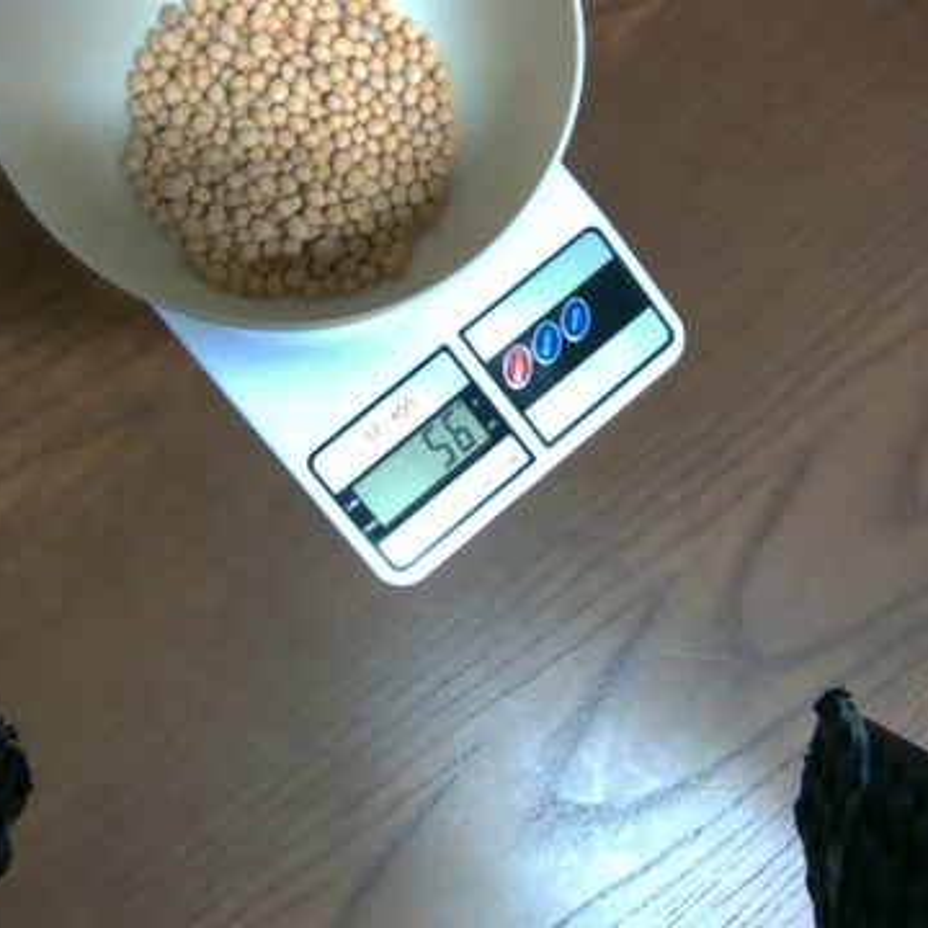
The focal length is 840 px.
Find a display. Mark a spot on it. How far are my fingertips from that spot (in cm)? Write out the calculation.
Where the fingertips would meet: pixel (410, 761), depth ≈ 9.5 cm
Display: pixel (449, 439), depth ≈ 31.1 cm
Forward = object depth - fingertip depth = 31.1 - 9.5 = 21.6 cm
Right of the fingertips ≈ 1.2 cm
Down from the fingertips ≈ -4.3 cm
Straight-line distance = √(forward² + right² + down²) = √(21.6² + 1.2² + (-4.3)²) = 22.1 cm
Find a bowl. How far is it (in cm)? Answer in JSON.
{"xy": [47, 47], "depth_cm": 24.8}
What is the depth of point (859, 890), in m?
0.09
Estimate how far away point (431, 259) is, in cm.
27.5
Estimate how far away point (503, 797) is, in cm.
32.1
